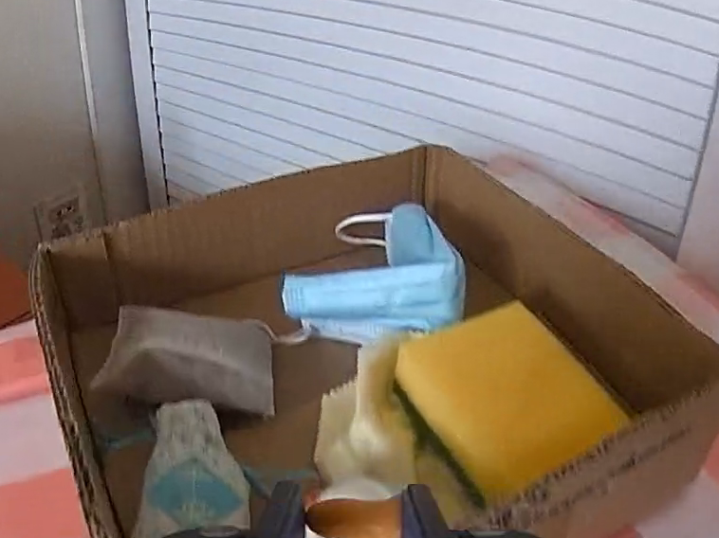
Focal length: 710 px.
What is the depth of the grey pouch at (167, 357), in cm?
33.6
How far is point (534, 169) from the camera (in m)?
0.579
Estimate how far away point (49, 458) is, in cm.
32.5
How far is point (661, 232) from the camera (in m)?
0.520
